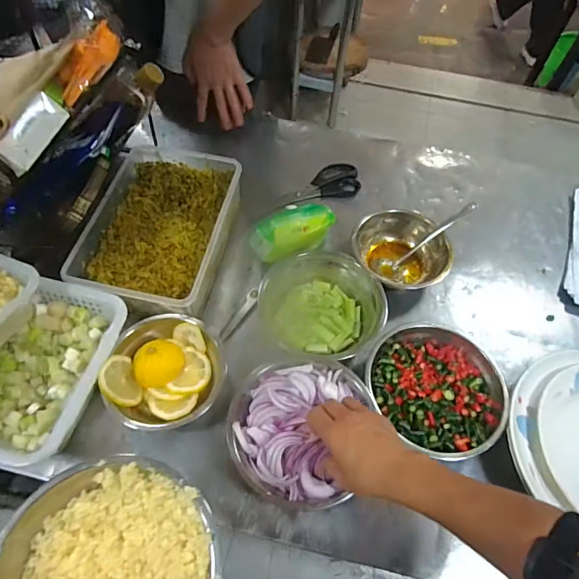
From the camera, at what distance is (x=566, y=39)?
2022 mm

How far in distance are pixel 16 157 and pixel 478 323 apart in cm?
68.9

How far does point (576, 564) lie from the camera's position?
0.304 metres

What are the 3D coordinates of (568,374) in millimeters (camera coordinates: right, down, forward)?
(397, 121, 613)

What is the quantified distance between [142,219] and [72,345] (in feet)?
0.776

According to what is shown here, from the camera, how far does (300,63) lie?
174.7cm

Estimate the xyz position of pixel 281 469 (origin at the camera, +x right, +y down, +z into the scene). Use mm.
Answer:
(-10, 223, 533)

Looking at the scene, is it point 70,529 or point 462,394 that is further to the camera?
point 462,394

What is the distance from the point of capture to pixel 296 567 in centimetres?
115.5

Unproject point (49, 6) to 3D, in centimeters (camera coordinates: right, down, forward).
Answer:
(-31.7, -37.4, 56.9)

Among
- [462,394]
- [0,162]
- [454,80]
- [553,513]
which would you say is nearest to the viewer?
[553,513]

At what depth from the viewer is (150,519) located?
1.313 feet

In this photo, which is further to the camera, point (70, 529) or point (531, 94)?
point (531, 94)

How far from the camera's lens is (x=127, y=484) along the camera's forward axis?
15.98 inches

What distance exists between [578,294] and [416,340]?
0.966 ft

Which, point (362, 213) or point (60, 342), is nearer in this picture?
point (60, 342)

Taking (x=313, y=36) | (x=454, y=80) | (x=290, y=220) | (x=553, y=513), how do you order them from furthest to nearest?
(x=454, y=80)
(x=313, y=36)
(x=290, y=220)
(x=553, y=513)

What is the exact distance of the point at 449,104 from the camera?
190.6 centimetres

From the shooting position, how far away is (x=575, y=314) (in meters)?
0.700

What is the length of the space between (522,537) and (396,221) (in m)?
0.474

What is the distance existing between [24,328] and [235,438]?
328 millimetres

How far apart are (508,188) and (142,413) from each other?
72.7 cm

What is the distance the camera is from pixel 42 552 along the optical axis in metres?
0.383
